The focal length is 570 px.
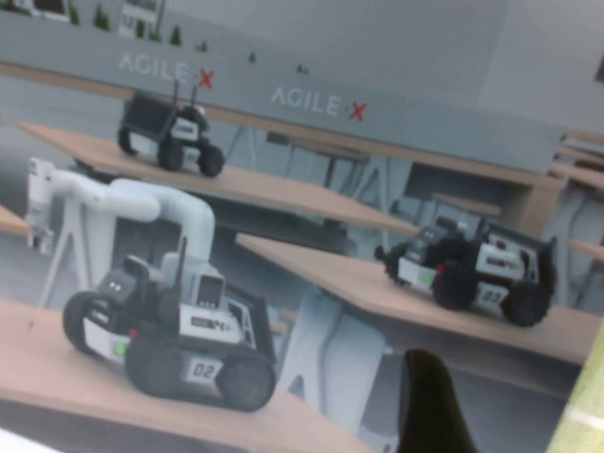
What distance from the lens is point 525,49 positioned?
0.128m

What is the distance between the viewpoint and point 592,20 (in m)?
0.124

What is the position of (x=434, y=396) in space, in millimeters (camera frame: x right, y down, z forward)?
(22, 26, 95)

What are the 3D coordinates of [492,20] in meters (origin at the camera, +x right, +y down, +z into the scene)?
(0.042, -0.048, 0.127)

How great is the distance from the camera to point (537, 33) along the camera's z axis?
0.126 metres

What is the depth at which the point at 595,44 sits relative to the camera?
0.410 ft

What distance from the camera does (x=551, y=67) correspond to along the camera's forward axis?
12.8cm

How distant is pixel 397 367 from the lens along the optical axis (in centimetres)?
15.1

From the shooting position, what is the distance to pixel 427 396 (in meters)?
0.095

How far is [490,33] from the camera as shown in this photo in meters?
0.128

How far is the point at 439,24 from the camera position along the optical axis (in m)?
0.130
